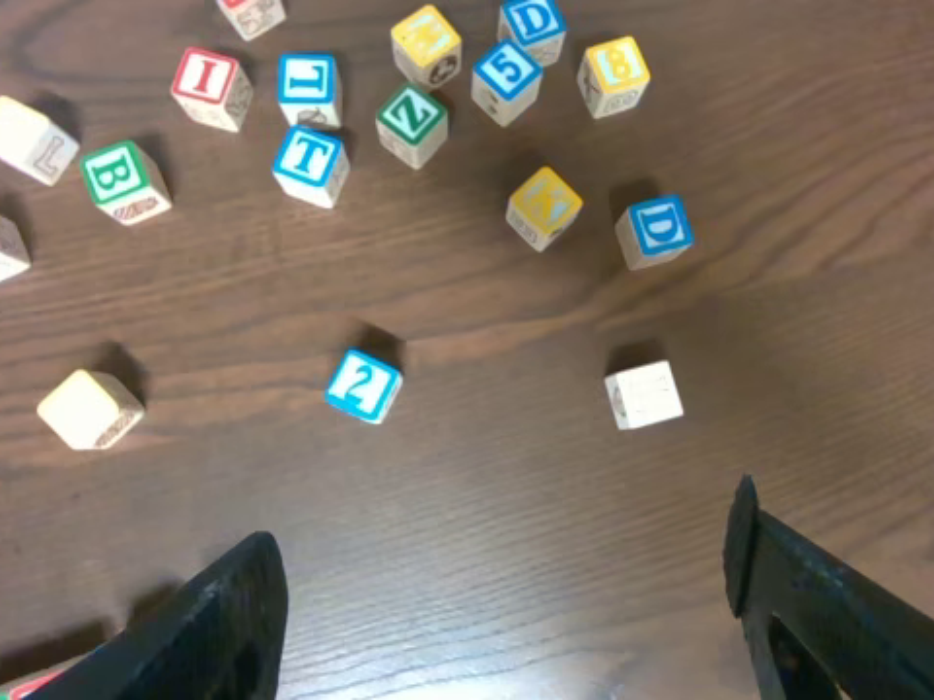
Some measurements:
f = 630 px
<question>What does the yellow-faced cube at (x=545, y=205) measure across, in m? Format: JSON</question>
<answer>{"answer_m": 0.037}</answer>
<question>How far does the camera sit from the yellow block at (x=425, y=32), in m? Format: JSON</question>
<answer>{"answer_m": 0.357}</answer>
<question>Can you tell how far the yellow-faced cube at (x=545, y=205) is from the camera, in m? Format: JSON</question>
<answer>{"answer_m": 0.346}</answer>
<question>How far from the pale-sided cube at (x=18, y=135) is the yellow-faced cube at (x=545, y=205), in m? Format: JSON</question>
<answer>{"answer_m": 0.283}</answer>
